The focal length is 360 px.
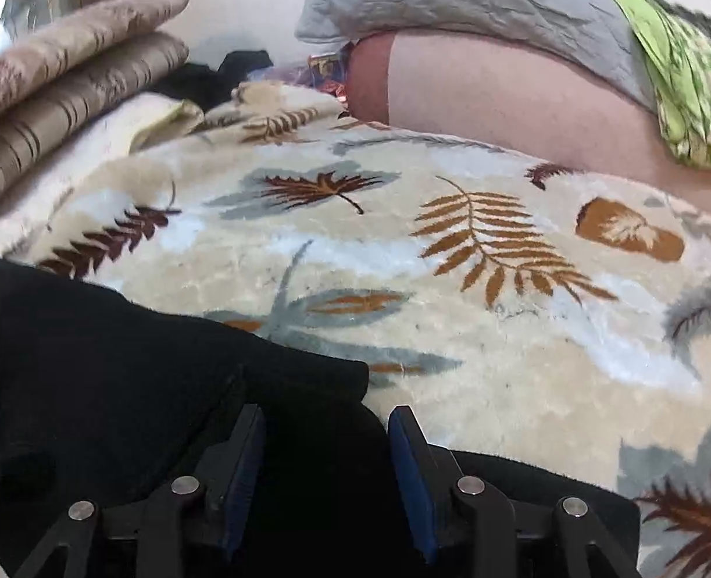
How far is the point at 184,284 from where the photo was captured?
8.19 inches

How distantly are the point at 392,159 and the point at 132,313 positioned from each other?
300 millimetres

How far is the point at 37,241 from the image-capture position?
0.217 metres

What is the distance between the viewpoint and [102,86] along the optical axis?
390 millimetres

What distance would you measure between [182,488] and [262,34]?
108.1 centimetres

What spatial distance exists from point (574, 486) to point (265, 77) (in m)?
0.754

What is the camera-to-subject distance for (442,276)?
8.29 inches

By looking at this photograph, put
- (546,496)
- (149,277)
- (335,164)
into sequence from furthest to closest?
(335,164) → (149,277) → (546,496)

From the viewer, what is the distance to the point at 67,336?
0.470ft

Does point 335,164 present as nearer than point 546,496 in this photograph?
No

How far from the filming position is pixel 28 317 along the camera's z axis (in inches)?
5.83

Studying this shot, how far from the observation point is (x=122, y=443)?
0.357 ft

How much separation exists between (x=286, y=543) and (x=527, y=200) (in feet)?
1.051

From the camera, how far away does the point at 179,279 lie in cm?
21.1

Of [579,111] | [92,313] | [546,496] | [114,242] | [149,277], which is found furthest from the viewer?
[579,111]

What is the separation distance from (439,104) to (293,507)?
0.561 meters

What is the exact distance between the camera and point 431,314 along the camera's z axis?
0.186 m

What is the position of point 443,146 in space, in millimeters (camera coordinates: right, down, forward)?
(112, -178, 415)

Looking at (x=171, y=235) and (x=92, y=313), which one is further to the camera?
(x=171, y=235)

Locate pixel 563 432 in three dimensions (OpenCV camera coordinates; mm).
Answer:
(92, 59, 129)

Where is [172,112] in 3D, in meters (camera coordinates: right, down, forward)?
(-0.264, -0.275, 0.443)

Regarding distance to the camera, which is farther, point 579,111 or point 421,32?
point 421,32

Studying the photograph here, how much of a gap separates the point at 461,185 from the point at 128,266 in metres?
0.292
